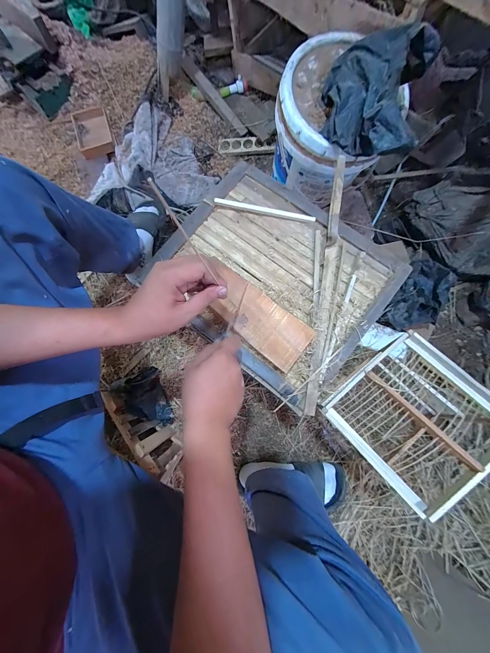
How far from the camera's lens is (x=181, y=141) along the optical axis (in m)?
0.914

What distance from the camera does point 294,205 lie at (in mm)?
509

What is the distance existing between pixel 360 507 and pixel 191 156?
1210mm

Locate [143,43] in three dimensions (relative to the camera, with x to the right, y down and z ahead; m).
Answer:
(-0.409, -1.137, 1.008)

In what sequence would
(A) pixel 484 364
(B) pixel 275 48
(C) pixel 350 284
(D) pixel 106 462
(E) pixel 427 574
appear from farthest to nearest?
(B) pixel 275 48 → (A) pixel 484 364 → (E) pixel 427 574 → (C) pixel 350 284 → (D) pixel 106 462

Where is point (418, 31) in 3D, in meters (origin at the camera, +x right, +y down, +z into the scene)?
(0.307, -0.522, 0.444)

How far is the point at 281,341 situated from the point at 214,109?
1.068 m

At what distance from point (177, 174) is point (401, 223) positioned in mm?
810

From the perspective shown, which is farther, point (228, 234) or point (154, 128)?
point (154, 128)

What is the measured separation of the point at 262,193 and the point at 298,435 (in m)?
0.659

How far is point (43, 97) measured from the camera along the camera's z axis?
86.0cm

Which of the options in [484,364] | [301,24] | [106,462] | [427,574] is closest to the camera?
[106,462]

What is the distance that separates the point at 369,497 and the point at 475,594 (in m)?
0.227

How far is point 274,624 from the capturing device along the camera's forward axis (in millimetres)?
249

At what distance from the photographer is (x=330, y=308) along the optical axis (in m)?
0.455

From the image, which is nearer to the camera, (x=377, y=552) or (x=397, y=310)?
(x=377, y=552)

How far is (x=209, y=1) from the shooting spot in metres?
0.939

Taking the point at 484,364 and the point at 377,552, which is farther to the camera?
the point at 484,364

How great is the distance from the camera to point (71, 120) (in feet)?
2.888

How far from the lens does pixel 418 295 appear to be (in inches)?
30.38

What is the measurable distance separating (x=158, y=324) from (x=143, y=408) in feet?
1.629

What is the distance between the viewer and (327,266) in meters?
0.465

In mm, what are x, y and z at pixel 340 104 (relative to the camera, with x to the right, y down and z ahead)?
(202, -470, 530)
